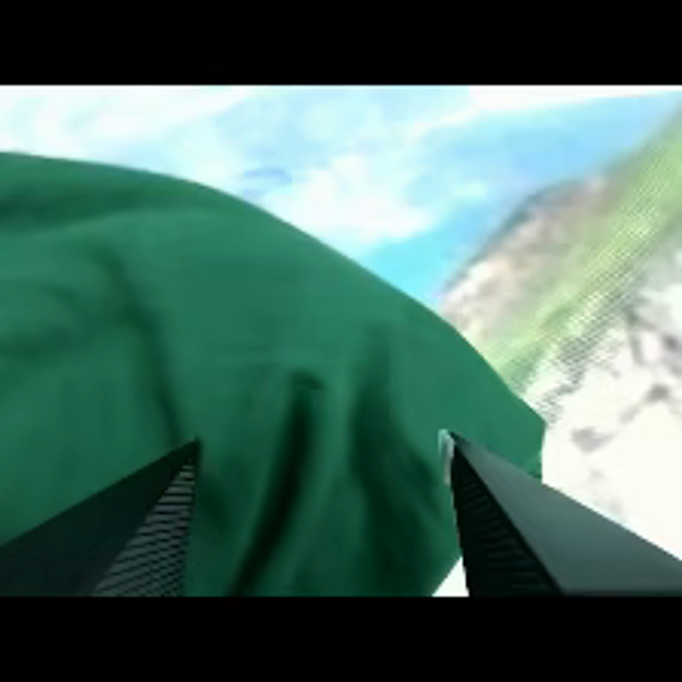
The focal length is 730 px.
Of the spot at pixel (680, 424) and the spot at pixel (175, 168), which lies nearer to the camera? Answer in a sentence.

Looking at the spot at pixel (680, 424) and the spot at pixel (175, 168), what sits nearer the lens is the spot at pixel (680, 424).

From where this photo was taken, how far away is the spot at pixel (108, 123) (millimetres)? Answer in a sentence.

From the look of it, the spot at pixel (108, 123) is 303 millimeters from the camera.

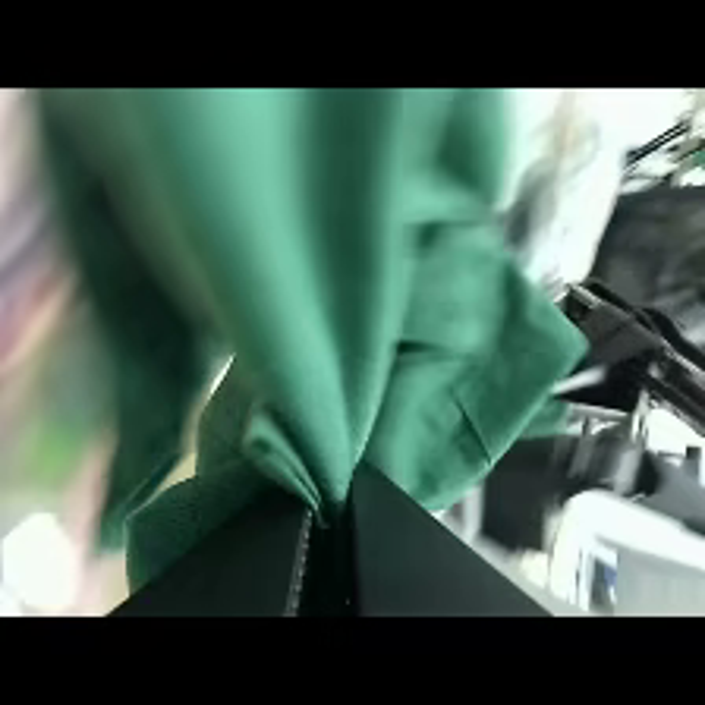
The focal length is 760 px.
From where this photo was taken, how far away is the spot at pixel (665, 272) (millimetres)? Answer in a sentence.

From the look of it, the spot at pixel (665, 272) is 1684 millimeters from the camera.

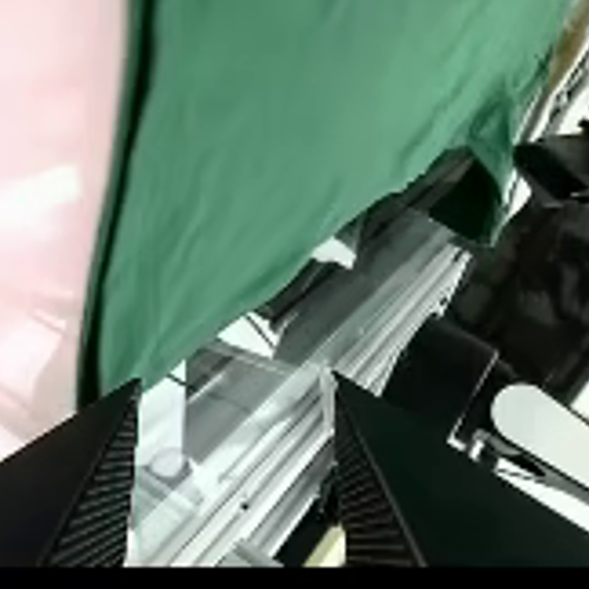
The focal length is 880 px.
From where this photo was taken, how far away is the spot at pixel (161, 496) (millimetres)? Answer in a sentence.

From the look of it, the spot at pixel (161, 496) is 401 millimeters from the camera.

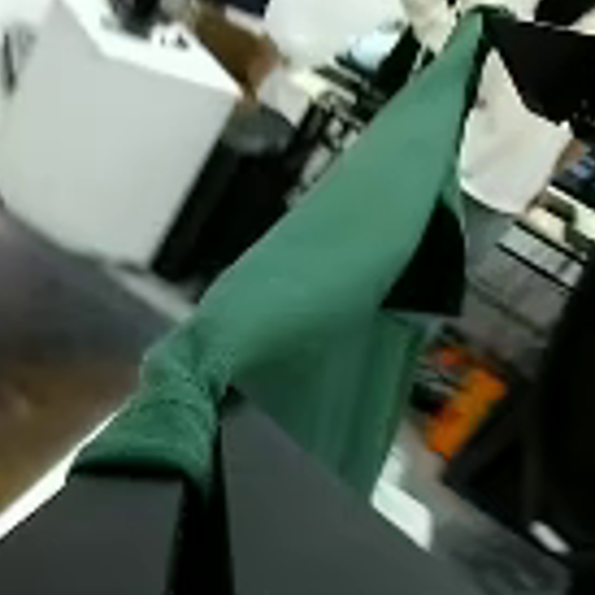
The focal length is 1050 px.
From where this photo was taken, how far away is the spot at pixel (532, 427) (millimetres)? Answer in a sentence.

From the look of it, the spot at pixel (532, 427) is 1919 millimeters from the camera.

